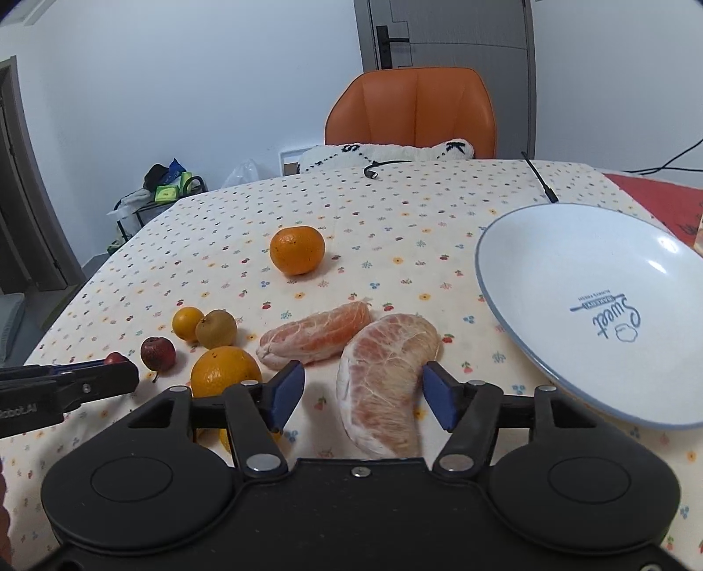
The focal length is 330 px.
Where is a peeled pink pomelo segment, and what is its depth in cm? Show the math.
Location: (382, 363)
Opposite edges: (337, 375), (416, 390)
Span in pixels = √((416 − 337)² + (390 − 375)²) = 80 px
Actual span ≈ 3.5 cm
Distance = focal length × actual span / span in pixels = 330 × 3.5 / 80 = 14.4 cm
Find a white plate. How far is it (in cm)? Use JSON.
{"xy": [594, 292], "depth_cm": 18.9}
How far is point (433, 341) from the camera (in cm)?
16.3
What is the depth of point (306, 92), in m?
1.42
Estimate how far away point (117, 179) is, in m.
1.67
